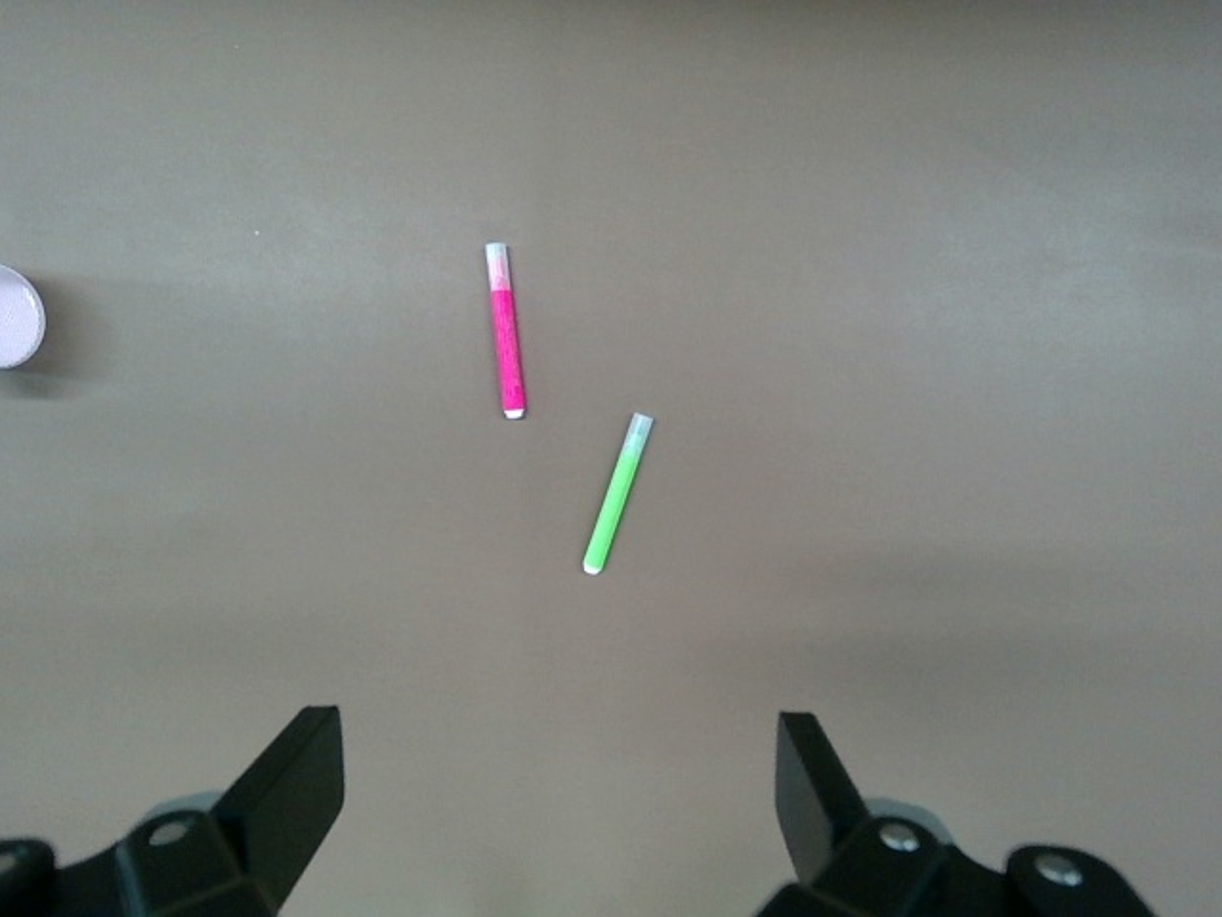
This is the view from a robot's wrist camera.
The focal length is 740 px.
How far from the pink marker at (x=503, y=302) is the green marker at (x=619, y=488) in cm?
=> Approx. 16.8 centimetres
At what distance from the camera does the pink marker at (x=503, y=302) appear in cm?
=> Approx. 56.2 centimetres
